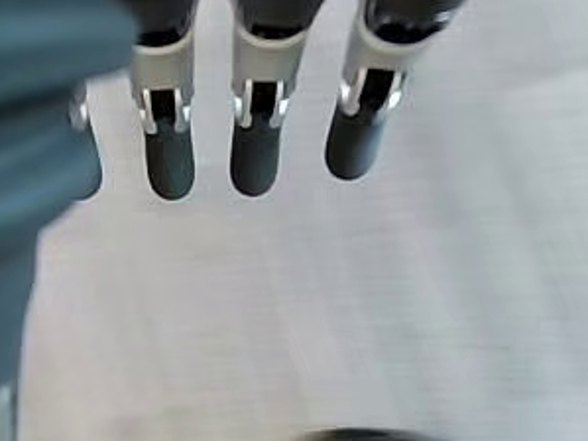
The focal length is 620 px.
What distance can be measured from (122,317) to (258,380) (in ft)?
0.505

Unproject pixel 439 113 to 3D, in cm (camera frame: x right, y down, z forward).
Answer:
(12.4, -9.2, 63.5)

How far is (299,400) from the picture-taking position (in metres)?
0.597

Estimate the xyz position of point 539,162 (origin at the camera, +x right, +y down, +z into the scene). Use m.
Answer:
(0.202, -0.045, 0.622)

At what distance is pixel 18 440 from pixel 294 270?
349 mm

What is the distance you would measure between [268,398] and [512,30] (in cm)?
39.0

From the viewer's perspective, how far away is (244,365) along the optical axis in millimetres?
606

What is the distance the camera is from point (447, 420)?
0.586m

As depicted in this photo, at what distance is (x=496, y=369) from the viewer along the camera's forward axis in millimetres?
591

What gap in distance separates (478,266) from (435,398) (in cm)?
12.2

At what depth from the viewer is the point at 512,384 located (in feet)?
1.930

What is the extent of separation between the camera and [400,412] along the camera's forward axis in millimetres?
589

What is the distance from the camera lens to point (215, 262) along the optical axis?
2.050 ft

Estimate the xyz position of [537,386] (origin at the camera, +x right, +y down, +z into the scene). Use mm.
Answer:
(202, 145, 587)

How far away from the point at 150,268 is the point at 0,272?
0.593 meters

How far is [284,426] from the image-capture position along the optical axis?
594mm

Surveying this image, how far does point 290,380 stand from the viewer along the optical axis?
60.1cm

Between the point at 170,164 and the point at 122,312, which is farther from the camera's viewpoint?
the point at 122,312

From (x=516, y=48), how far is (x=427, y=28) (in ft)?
1.785
